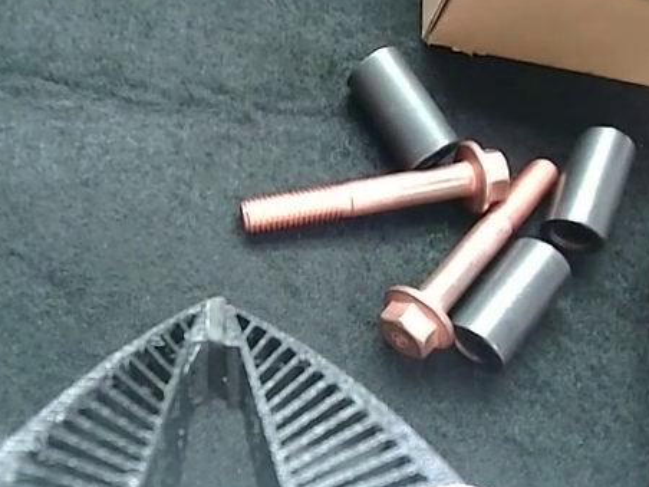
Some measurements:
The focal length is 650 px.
> Tell me how far into the scene the point at (631, 355) sits, measured from the camera. Answer in a sentence.
I'd estimate 19 centimeters.
> what is distance between the point at (589, 219) and the point at (66, 40)
Answer in a sentence.
That's roughly 16 centimeters.
> Check whether the distance from the camera to the point at (323, 174) exceeds 40 centimeters. Yes or no?
no
> What is the distance between the camera and the point at (411, 460)? Tell me briefly.
Roughly 9 centimeters from the viewpoint.
> What depth does the camera see the point at (66, 40) at? Tell me briefly.
18 centimeters.
> Please report the distance between the lens and the point at (589, 413). Tell me briefly.
Estimated at 18 centimeters.
> In the actual world, the point at (631, 355) is how far from the point at (589, 413)? Tell me briefly.
Around 2 centimeters.
